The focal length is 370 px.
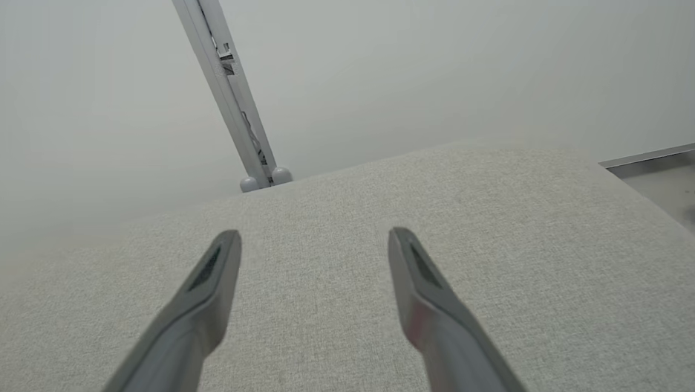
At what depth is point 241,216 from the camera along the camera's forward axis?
1.421ft

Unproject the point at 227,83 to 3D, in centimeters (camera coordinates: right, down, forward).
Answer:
(-22.2, -20.8, 66.6)

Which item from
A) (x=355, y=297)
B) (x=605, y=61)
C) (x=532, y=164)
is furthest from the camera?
(x=605, y=61)

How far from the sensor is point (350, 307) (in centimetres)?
28.8

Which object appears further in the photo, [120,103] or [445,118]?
[445,118]

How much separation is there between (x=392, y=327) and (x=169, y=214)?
36.0cm

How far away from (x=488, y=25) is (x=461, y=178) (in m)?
0.406

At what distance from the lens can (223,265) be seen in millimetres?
88

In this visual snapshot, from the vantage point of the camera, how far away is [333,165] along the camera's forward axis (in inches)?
31.26

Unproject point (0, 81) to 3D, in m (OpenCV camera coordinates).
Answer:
(-0.617, -0.206, 0.586)

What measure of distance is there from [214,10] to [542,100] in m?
0.644

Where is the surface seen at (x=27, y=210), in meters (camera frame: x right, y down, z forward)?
(-0.700, 0.031, 0.726)

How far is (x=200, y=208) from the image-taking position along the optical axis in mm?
481

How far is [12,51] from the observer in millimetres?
566

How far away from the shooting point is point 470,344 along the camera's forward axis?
0.073 m

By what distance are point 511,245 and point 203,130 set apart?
1.936 feet

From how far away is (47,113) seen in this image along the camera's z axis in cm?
62.9

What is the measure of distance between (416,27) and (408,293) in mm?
664

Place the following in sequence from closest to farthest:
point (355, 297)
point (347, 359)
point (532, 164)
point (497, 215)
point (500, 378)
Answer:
point (500, 378) < point (347, 359) < point (355, 297) < point (497, 215) < point (532, 164)

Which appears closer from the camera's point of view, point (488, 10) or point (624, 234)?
point (624, 234)

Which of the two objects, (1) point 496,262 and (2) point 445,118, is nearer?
(1) point 496,262

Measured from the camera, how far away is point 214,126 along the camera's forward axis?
2.289 feet

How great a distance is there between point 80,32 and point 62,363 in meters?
0.546
